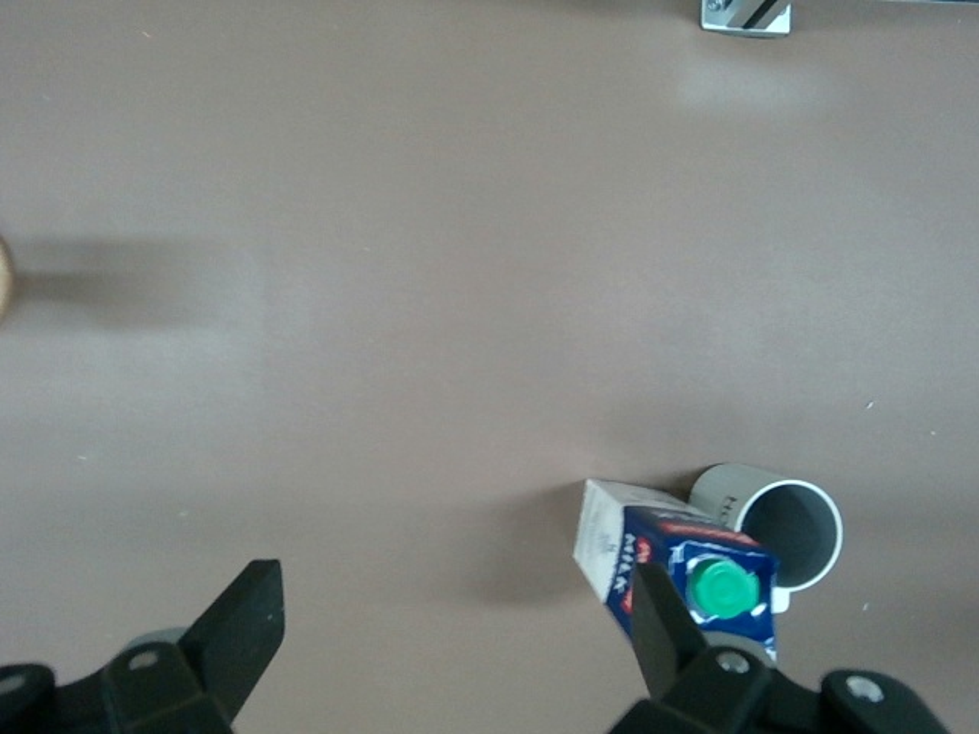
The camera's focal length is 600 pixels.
Prompt: If a cord tied at the lens exactly reached the cup, would it be too short for the green cap at (725, 589)?
Response: no

Prompt: Which would a tape measure from the camera show a smaller reading for, the cup or the green cap at (725, 589)?
Response: the green cap

